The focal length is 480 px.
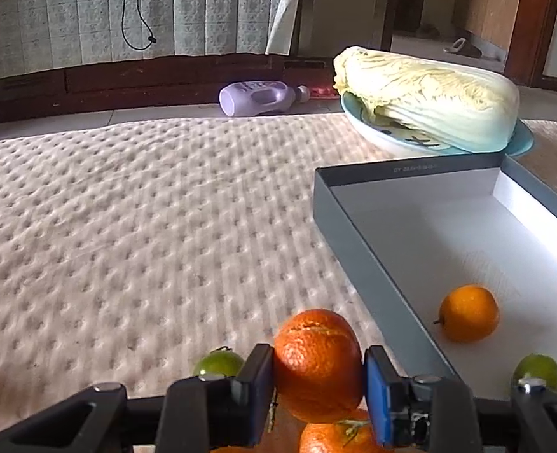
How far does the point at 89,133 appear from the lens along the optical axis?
45.4 cm

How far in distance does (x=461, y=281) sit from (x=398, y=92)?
222 mm

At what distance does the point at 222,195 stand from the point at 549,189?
251 mm

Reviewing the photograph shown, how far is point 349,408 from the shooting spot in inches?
5.40

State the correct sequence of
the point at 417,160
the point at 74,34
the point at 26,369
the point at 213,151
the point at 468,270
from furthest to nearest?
the point at 74,34, the point at 213,151, the point at 417,160, the point at 468,270, the point at 26,369

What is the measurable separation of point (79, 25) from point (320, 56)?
106.7 centimetres

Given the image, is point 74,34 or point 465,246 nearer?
point 465,246

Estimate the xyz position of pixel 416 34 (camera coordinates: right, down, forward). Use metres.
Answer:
(0.936, -1.345, 3.022)

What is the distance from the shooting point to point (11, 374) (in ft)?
0.714

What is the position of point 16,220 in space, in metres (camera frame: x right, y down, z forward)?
(-0.204, -0.006, 0.328)

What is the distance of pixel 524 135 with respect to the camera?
0.430 meters

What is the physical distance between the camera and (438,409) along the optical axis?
0.282ft

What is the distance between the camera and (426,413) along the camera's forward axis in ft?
0.324

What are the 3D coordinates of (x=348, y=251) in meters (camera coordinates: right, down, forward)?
(0.042, 0.015, 0.282)

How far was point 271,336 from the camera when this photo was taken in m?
0.251

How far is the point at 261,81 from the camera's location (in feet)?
5.448

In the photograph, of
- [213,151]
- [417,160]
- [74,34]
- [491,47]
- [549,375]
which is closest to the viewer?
[549,375]

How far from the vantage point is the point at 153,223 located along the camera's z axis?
1.091 ft

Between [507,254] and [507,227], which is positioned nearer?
[507,254]

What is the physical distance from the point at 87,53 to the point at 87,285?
1501 millimetres

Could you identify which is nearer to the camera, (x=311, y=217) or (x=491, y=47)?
(x=311, y=217)

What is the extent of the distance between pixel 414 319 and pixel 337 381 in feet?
0.286

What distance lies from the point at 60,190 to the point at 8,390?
0.198 metres
